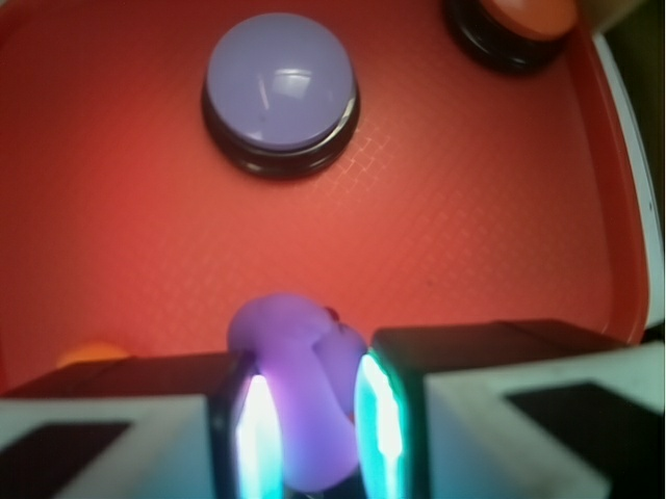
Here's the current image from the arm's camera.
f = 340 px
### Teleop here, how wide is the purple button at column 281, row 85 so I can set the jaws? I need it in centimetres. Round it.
7 cm

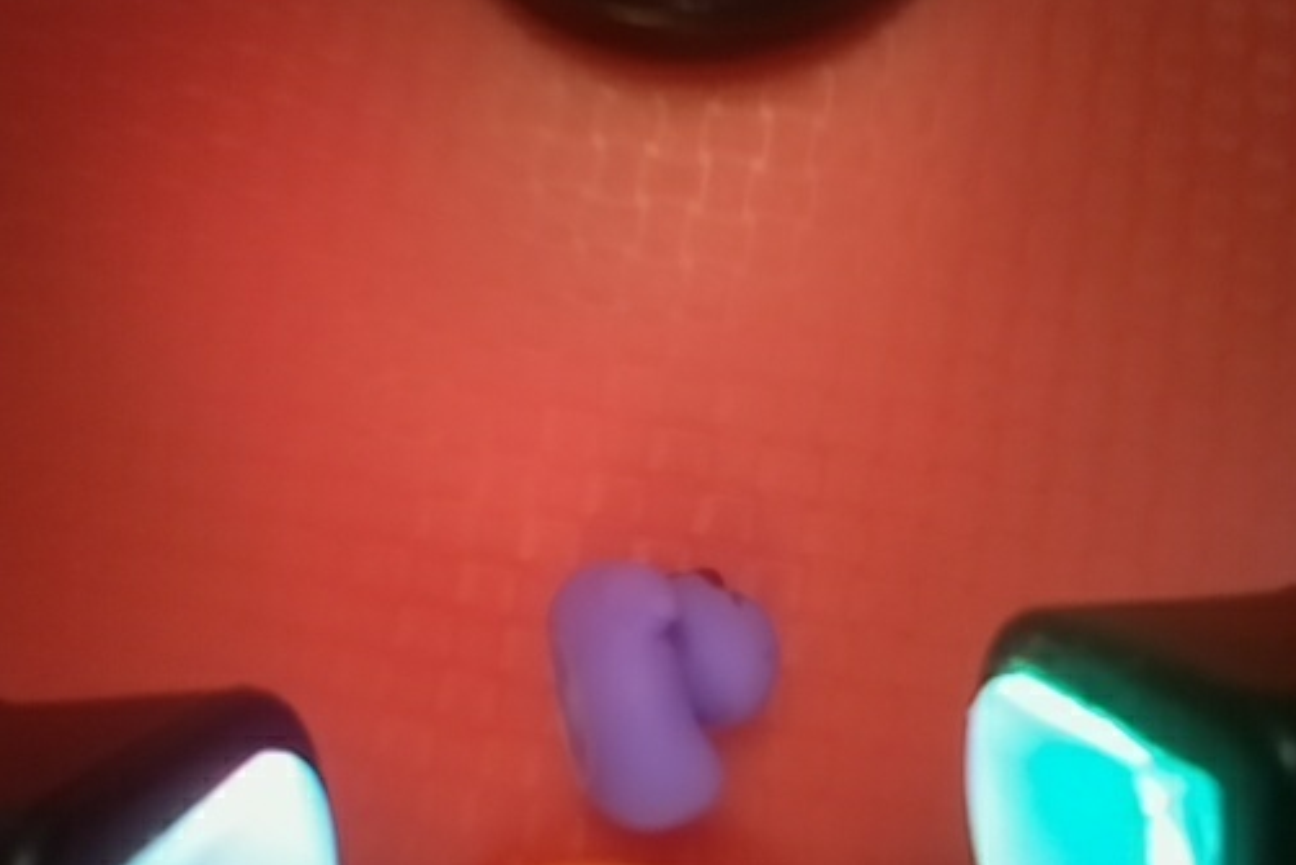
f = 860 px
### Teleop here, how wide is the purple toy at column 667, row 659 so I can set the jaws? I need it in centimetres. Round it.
3 cm

